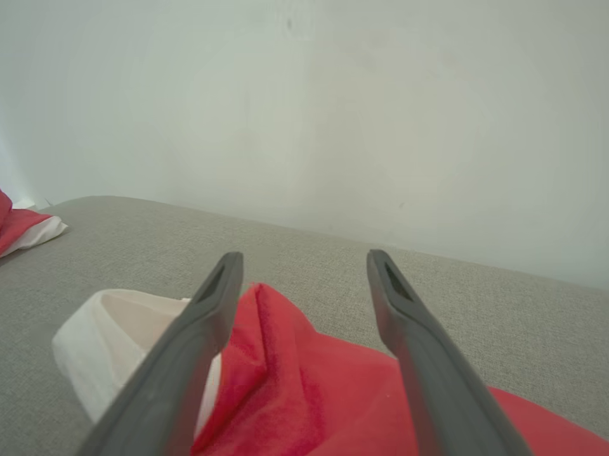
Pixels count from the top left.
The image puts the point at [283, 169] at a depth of 546 millimeters.
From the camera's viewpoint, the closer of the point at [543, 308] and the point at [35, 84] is the point at [543, 308].
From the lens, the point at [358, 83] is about 441 millimeters away.
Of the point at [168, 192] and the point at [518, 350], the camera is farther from the point at [168, 192].
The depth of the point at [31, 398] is 192 millimeters.
